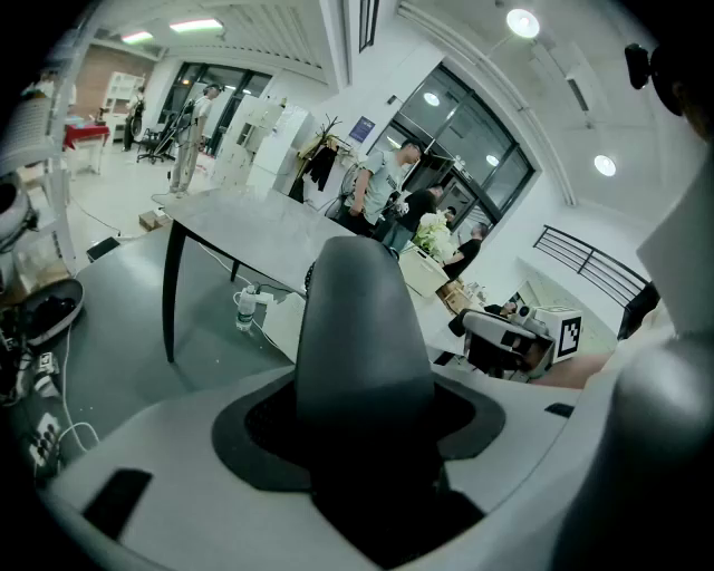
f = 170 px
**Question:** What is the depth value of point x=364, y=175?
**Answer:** Depth: 1.089m.

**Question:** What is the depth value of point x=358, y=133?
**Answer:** Depth: 2.382m.

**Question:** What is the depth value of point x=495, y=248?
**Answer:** Depth: 3.476m.

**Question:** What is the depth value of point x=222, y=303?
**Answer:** Depth: 0.973m.

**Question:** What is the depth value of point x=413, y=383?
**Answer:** Depth: 0.075m.

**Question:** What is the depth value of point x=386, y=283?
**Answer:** Depth: 0.101m.

